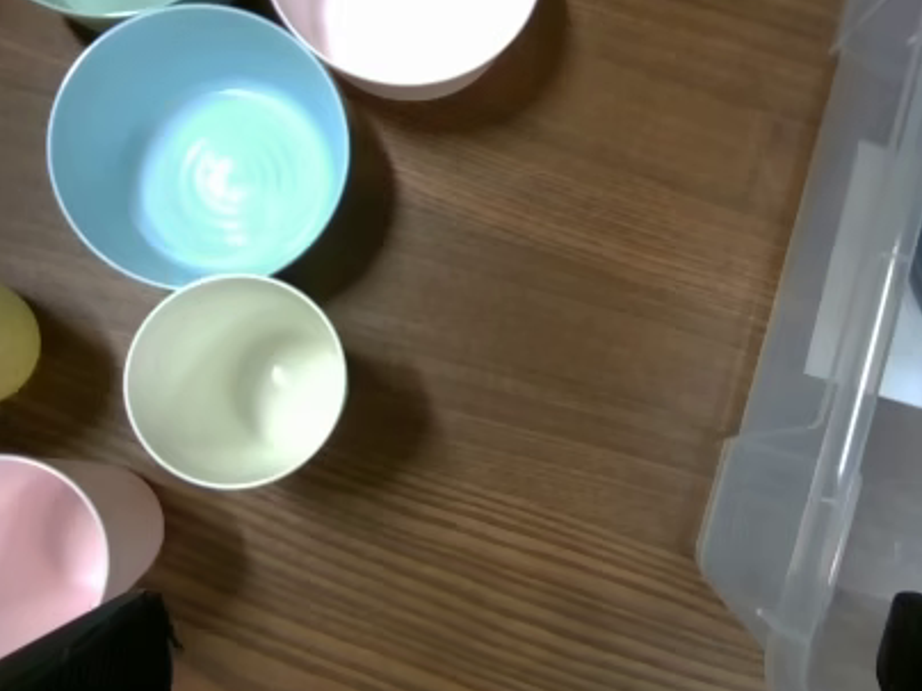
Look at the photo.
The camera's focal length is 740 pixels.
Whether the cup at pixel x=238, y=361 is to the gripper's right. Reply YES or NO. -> NO
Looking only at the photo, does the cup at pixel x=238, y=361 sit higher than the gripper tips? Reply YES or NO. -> YES.
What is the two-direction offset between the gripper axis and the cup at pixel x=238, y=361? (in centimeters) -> It's 13.2 cm left and 7.2 cm down in the gripper's frame.
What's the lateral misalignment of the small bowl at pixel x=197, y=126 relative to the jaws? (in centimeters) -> It's 15.6 cm left.
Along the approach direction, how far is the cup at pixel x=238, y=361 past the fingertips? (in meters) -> The cup at pixel x=238, y=361 is 0.230 m ahead.
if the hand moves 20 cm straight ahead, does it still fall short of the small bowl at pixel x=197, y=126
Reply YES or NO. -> YES
